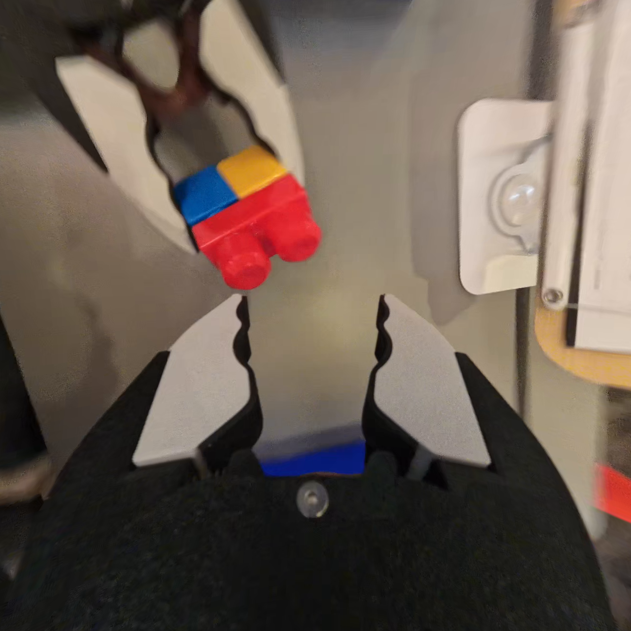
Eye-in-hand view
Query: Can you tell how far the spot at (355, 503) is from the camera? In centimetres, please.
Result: approx. 4.9 cm
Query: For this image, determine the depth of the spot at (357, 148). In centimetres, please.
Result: approx. 28.8 cm
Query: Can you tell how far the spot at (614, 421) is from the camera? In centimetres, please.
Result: approx. 151.5 cm
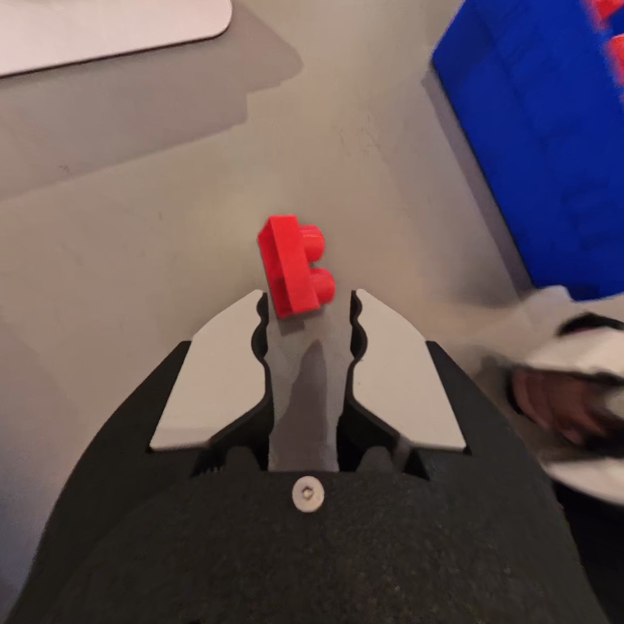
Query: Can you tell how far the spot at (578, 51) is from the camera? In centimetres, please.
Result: approx. 17.8 cm
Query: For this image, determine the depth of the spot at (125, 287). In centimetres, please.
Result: approx. 16.3 cm
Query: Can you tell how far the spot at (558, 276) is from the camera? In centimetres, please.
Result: approx. 25.3 cm
